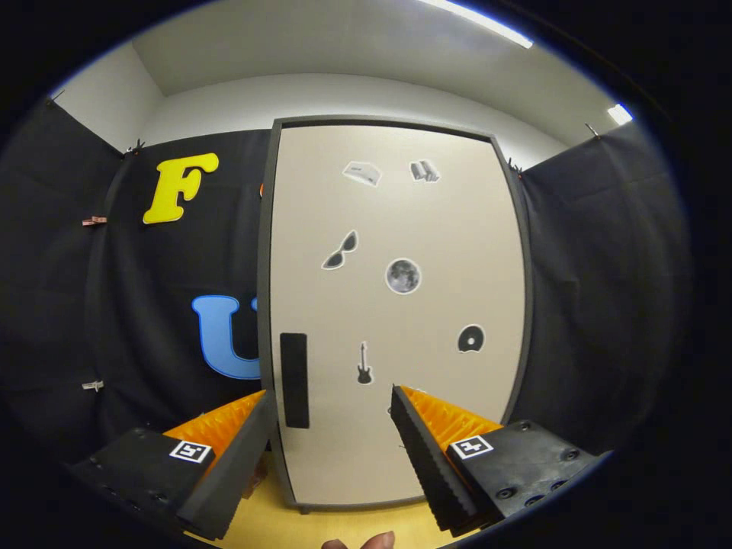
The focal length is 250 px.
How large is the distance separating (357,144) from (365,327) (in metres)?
0.285

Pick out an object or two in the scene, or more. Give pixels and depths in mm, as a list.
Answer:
- closed cabinet door [449,252]: 309 mm
- moon [403,276]: 301 mm
- dark disc [470,338]: 302 mm
- guitar [363,367]: 286 mm

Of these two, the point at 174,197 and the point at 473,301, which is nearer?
the point at 473,301

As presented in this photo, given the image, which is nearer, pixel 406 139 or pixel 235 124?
pixel 406 139

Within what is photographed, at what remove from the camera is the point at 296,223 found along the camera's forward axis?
0.966 feet

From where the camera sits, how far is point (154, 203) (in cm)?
64.1

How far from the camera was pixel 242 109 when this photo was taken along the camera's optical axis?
0.853m

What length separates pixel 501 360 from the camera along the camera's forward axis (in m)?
0.303

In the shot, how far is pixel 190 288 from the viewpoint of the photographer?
0.660m

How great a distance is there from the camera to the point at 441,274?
30.5 centimetres

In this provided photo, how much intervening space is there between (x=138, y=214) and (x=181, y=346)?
0.601 m

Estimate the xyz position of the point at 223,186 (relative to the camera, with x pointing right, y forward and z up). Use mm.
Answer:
(-481, 714, 360)

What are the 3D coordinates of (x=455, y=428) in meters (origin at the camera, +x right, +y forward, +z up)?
(0.045, 0.090, -0.081)

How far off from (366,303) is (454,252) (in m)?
0.135

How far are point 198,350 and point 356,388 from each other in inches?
25.84

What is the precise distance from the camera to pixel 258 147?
0.759 metres

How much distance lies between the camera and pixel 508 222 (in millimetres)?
319

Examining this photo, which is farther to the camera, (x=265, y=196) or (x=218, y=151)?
(x=218, y=151)
